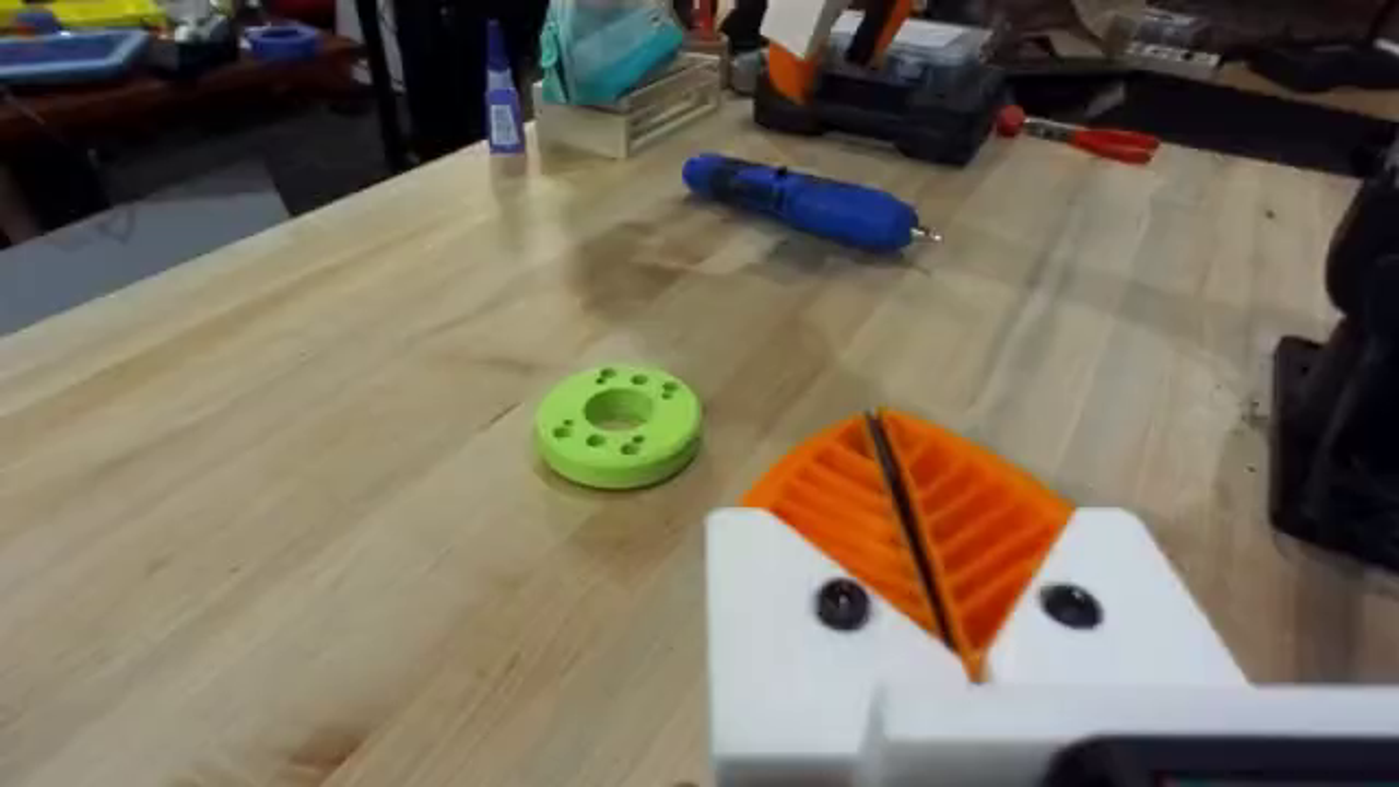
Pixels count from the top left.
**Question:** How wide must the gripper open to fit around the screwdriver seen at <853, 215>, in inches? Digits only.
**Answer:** 1.6

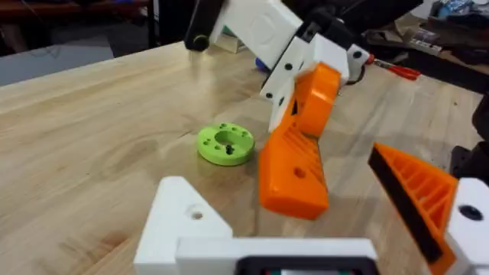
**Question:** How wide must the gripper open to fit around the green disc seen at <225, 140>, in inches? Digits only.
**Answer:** 3.3

